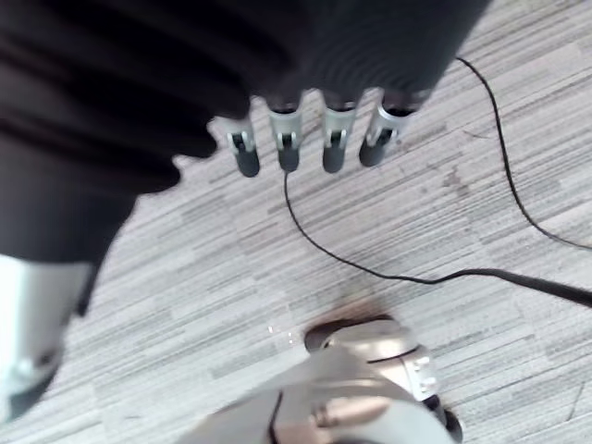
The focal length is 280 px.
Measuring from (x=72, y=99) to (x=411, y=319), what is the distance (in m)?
0.62

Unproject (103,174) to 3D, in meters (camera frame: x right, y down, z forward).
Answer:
(-0.070, -0.022, 0.105)

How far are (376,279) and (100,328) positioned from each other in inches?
27.52

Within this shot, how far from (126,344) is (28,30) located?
76.6 centimetres

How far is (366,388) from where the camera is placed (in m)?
0.18

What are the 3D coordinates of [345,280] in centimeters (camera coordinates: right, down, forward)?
(12.7, 10.7, 61.3)

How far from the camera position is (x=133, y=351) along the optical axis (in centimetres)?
67.6

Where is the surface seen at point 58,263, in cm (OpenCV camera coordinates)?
(-10.5, 1.4, 12.6)

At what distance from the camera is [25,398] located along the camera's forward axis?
0.15 meters

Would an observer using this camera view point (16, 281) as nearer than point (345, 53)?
No

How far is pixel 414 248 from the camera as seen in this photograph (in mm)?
601

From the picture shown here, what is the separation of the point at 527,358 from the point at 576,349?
91 millimetres

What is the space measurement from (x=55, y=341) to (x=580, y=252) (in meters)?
0.80

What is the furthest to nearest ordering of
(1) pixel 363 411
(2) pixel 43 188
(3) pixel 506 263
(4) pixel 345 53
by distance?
(3) pixel 506 263 > (1) pixel 363 411 > (2) pixel 43 188 > (4) pixel 345 53

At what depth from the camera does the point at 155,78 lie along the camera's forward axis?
0.09 metres

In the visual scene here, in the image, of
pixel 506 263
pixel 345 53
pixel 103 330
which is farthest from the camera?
pixel 103 330

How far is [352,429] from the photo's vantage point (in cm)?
14.4

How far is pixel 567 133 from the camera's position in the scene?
579 mm

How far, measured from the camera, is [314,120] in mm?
728

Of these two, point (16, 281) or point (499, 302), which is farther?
point (499, 302)

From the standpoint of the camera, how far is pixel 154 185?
11.5cm

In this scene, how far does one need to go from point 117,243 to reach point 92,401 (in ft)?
1.29

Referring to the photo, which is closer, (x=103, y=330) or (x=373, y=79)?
(x=373, y=79)
